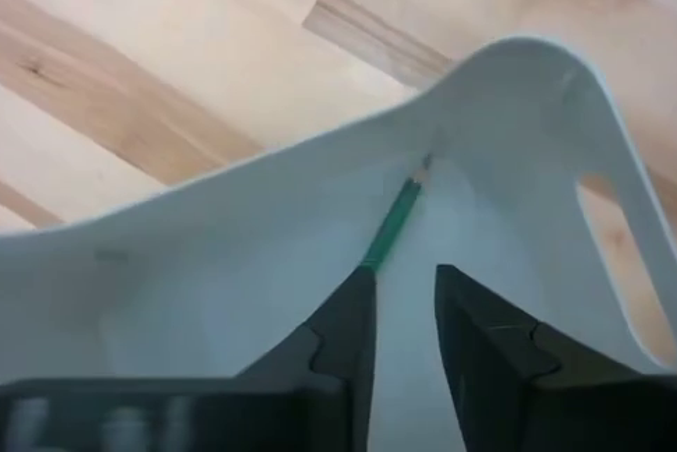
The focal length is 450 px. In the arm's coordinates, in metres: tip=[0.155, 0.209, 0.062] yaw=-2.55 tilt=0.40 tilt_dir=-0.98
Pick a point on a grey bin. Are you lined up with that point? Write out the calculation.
Grey bin: at (194, 250)
Where the gripper would land: (388, 254)
Error right in the picture ≈ -0.081 m
Error up in the picture ≈ 0.003 m
Picture right, in the arm's axes = (cos(yaw), sin(yaw)) = (cos(-2.55), sin(-2.55)) = (-0.830, -0.558)
Picture up, in the arm's axes = (-sin(yaw), cos(yaw)) = (0.558, -0.830)
Move = error right × picture right + error up × picture up = -0.081 × (-0.830, -0.558) + 0.003 × (0.558, -0.830) = (0.069, 0.043) m
New position = tip + move = (0.155, 0.209) + (0.069, 0.043) = (0.224, 0.252) m
Length of the move = √(0.069² + 0.043²) = 0.081 m
Lined up (within 0.02 m)? 0.081 ≥ 0.02, so no
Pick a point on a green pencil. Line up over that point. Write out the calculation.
Green pencil: at (393, 222)
Where the gripper would land: (388, 254)
Error right in the picture ≈ 0.002 m
Error up in the picture ≈ 0.014 m
Picture right, in the arm's axes = (cos(yaw), sin(yaw)) = (cos(-2.55), sin(-2.55)) = (-0.830, -0.558)
Picture up, in the arm's axes = (-sin(yaw), cos(yaw)) = (0.558, -0.830)
Move = error right × picture right + error up × picture up = 0.002 × (-0.830, -0.558) + 0.014 × (0.558, -0.830) = (0.006, -0.013) m
New position = tip + move = (0.155, 0.209) + (0.006, -0.013) = (0.161, 0.196) m
Length of the move = √(0.006² + (-0.013)²) = 0.014 m
Already lined up (within 0.02 m)? 0.014 < 0.02, so yes
